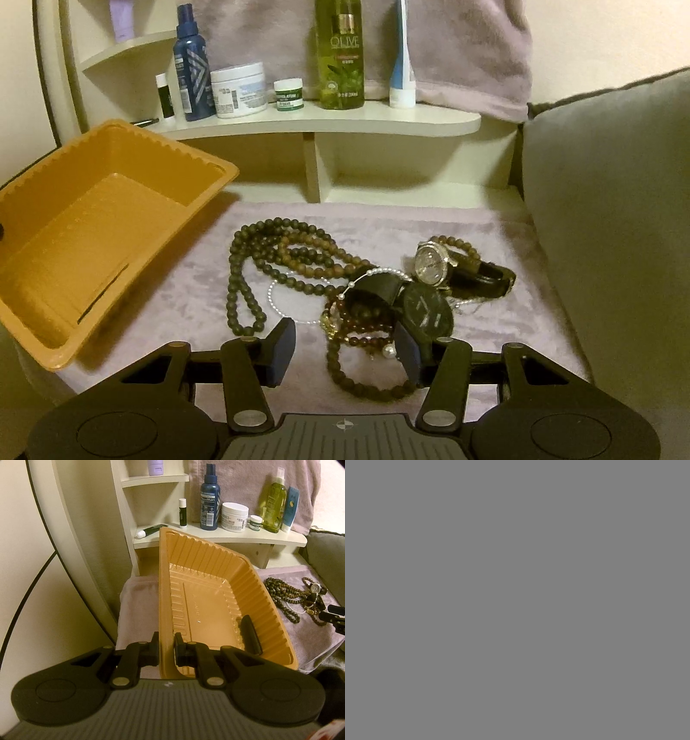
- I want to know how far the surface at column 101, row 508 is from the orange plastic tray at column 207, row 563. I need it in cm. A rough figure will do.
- ~30 cm
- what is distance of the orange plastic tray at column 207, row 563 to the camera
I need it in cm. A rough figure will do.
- ~33 cm
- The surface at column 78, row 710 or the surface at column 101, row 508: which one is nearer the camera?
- the surface at column 78, row 710
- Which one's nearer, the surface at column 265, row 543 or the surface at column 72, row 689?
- the surface at column 72, row 689
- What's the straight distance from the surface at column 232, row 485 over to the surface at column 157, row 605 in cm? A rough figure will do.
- ~33 cm
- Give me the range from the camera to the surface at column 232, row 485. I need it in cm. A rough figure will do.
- ~29 cm
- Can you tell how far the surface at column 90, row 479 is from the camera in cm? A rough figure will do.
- ~27 cm
